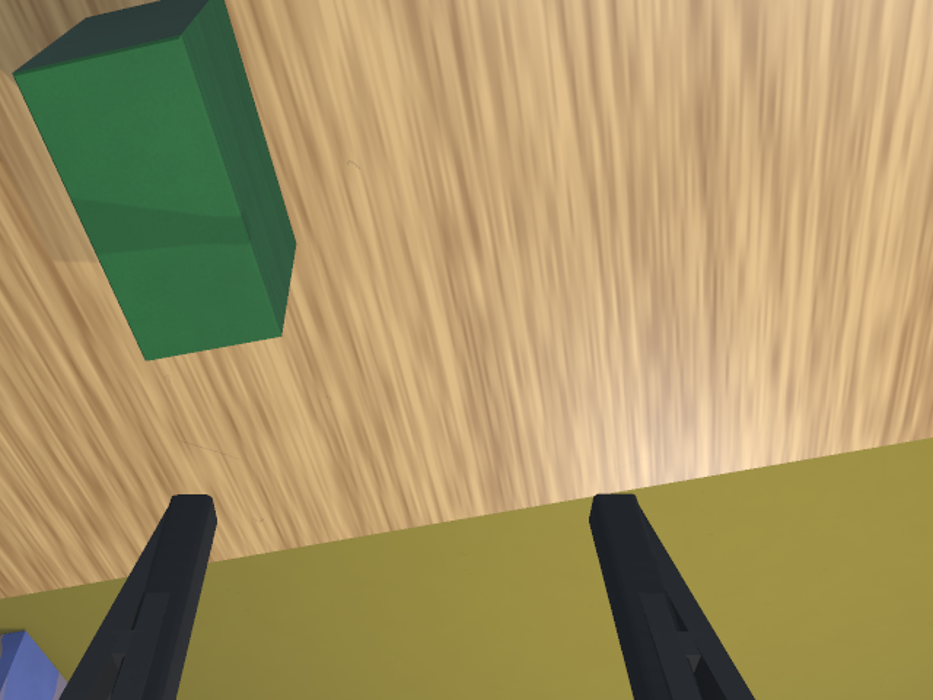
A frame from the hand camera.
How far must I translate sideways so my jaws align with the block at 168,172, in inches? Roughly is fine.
left 2 in
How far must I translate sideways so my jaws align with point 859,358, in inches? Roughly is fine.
right 7 in
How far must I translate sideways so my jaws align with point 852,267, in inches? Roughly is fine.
right 6 in
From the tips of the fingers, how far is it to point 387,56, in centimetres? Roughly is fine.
about 15 cm
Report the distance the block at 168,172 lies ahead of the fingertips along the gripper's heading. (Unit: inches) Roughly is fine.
about 4 in
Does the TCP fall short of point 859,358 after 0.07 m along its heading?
yes
